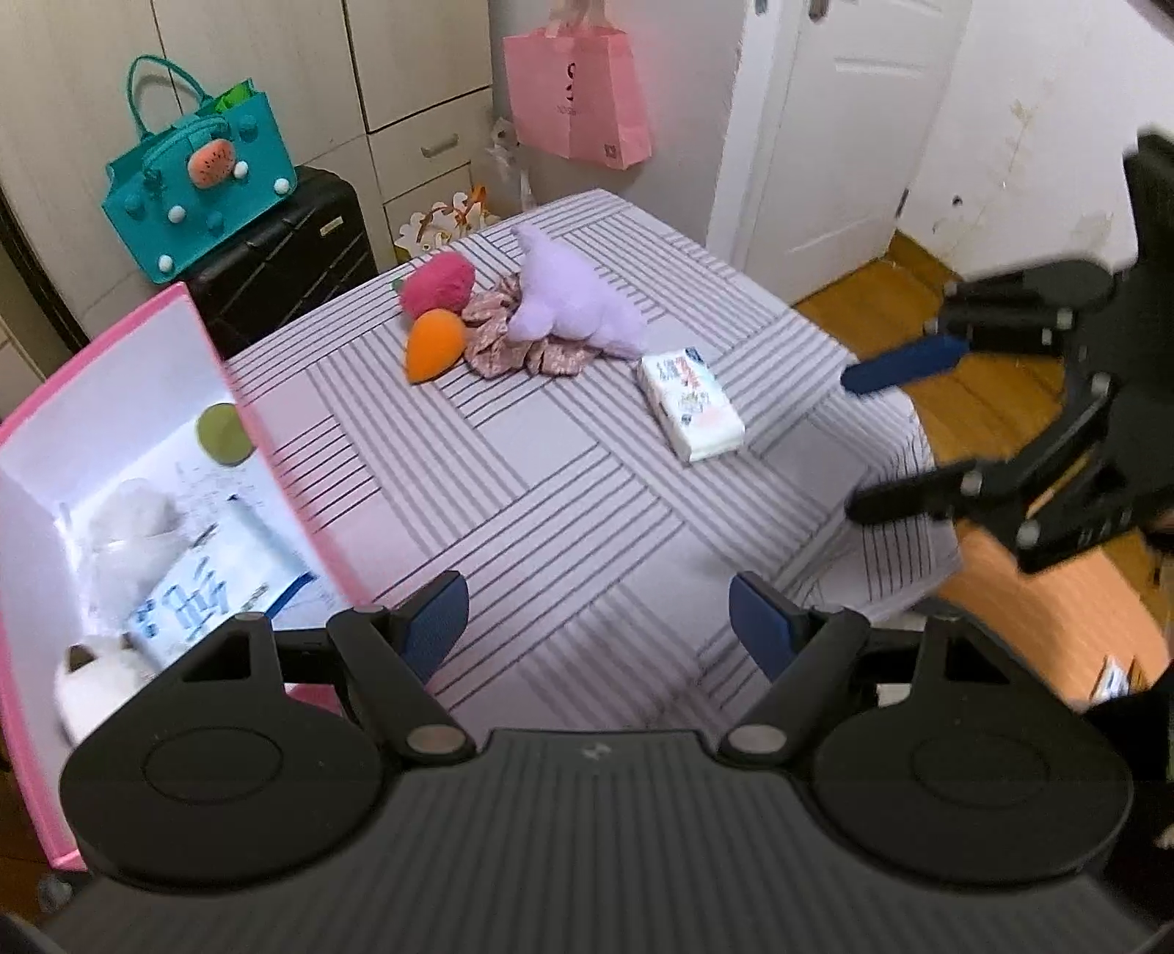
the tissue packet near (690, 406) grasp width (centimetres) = 4.8
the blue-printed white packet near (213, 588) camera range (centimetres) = 25.5
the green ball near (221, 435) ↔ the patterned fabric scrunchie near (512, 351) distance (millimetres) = 209
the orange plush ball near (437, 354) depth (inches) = 14.0
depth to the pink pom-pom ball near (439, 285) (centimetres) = 35.9
